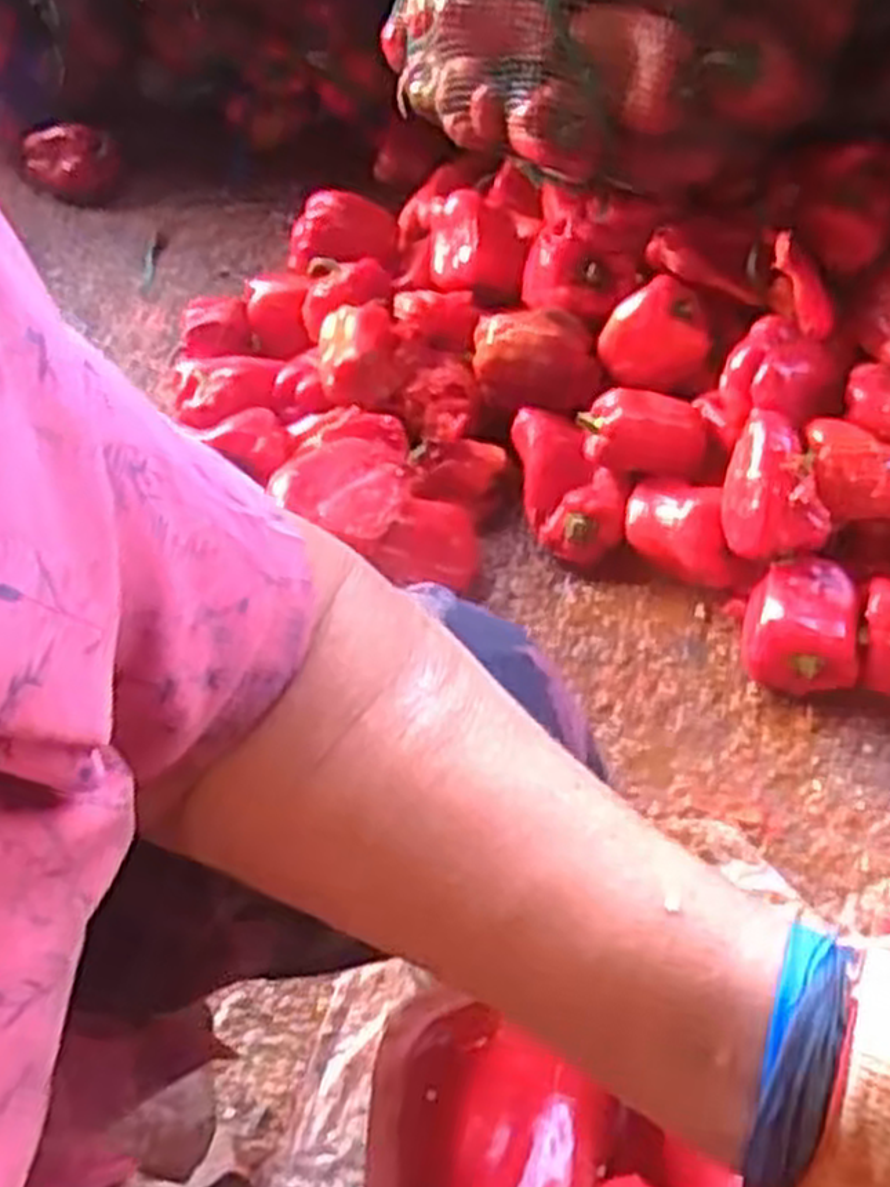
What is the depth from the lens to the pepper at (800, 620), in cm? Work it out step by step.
Edge pixels: (800, 559), (800, 699)
Actual span across the line of sight ≈ 11.3 cm
Span in the image = 699 − 559 = 140 px
Focal length ≈ 1100 px
Depth = focal length × actual span ÷ span in the image = 1100 × 11.3 ÷ 140 = 88.8 cm
